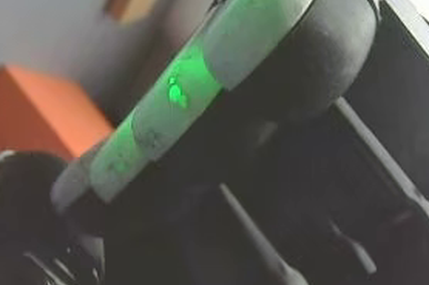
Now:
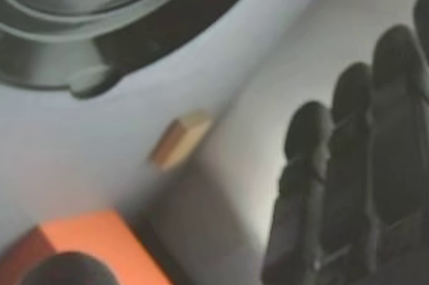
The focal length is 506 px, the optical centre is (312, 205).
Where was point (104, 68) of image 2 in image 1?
out of view
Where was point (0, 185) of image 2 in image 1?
out of view
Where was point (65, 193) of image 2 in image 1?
[6, 37]
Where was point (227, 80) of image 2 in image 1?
out of view
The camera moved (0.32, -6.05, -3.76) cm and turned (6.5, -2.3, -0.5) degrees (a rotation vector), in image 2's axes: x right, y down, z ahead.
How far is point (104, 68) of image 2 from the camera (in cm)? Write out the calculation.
In image 1: out of view, so can't triangulate
Depth ≈ 22.5 cm
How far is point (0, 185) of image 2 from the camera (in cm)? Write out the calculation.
In image 1: out of view, so can't triangulate
Depth ≈ 29.3 cm
